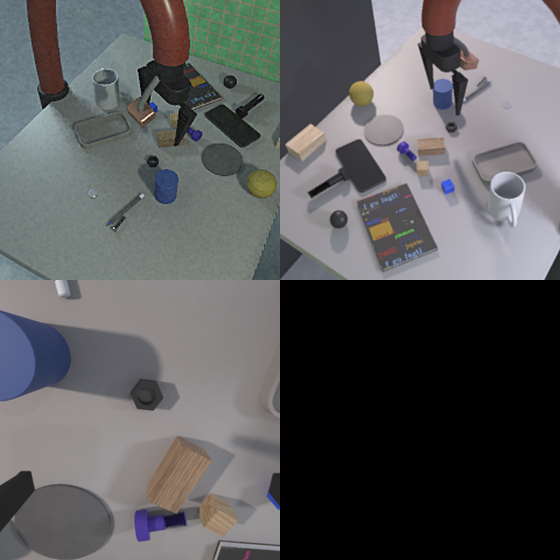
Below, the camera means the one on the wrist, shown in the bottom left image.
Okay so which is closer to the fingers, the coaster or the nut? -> the nut
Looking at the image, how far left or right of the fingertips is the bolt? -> right 0.3 centimeters
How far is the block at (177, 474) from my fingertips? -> about 10.6 centimeters
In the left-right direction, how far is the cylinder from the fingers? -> left 8.1 centimeters
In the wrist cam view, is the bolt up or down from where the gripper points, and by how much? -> down 11.7 centimeters
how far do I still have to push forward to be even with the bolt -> about 9.0 centimeters
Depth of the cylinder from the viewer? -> about 11.9 centimeters
